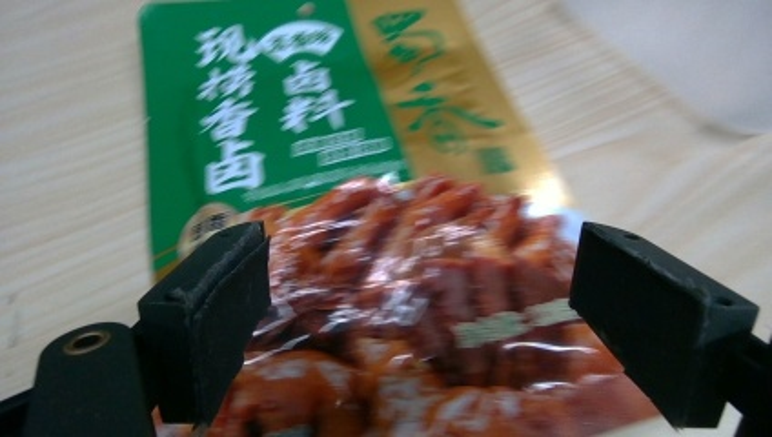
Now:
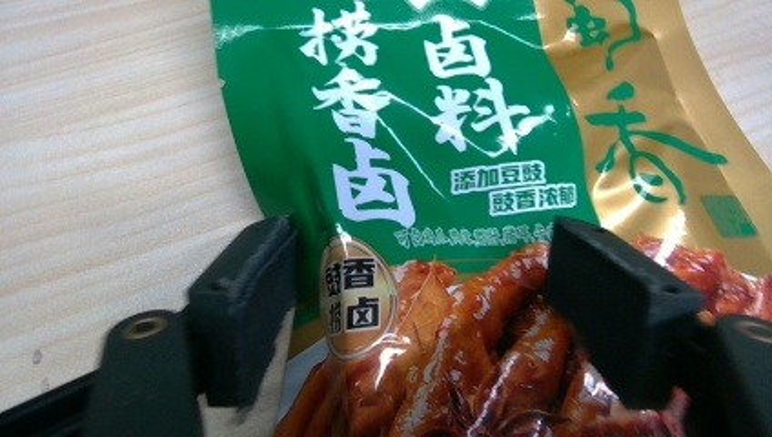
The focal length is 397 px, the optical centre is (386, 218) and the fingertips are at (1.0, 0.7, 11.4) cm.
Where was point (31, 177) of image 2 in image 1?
[13, 185]
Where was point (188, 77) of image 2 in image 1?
[128, 109]
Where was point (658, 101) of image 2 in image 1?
[451, 90]
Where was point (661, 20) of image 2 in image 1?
[459, 44]
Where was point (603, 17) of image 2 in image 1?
[414, 47]
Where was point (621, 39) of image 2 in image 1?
[426, 57]
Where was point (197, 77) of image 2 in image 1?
[135, 109]
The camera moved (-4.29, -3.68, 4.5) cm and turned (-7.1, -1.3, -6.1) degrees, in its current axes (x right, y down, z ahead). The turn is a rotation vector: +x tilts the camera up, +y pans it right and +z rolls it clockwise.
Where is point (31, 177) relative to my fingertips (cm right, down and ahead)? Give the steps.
In image 1: (13, 185)
Lens distortion: small
Corrected for the turn = (13, 185) rotated by (7.1, 1.3, 6.1) degrees = (29, 96)
Parallax in y = 96 - 177 = -81 px
Pixels from centre = 96 - 218 = -122 px
Depth = (focal length * move down - pixels from centre * move ahead) / parallax = (397 * (-3.68) - (-122) * 4.5) / (-81) = (-1460.96 - (-549)) / (-81) = -911.96 / (-81) = 11.3 cm
Right of the camera = (x - centre x) * depth / focal length = (31 - 386) * 11.3 / 397 = -10.1 cm
Down from the camera = (y - centre y) * depth / focal length = (177 - 218) * 11.3 / 397 = -1.2 cm
Offset = (right, down, depth) - fingertips = (-10.1, -1.2, 11.3) - (1.0, 0.7, 11.4) = (-11.1, -1.9, -0.1) cm
Between the fingers? no
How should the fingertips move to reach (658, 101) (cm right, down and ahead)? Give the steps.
In image 1: (451, 90)
Lens distortion: small
Corrected for the turn = (451, 90) rotated by (7.1, 1.3, 6.1) degrees = (480, 41)
Parallax in x = 480 - 658 = -178 px
Pixels from centre = 480 - 386 = 94 px
Depth = (focal length * move right - pixels from centre * move ahead) / parallax = (397 * (-4.29) - 94 * 4.5) / (-178) = (-1703.13 - 423) / (-178) = -2126.13 / (-178) = 11.9 cm
Right of the camera ≈ 8.3 cm
Down from the camera ≈ -3.6 cm
Offset = (right, down, depth) - fingertips = (8.3, -3.6, 11.9) - (1.0, 0.7, 11.4) = (7.3, -4.3, 0.5) cm
Between the fingers? no
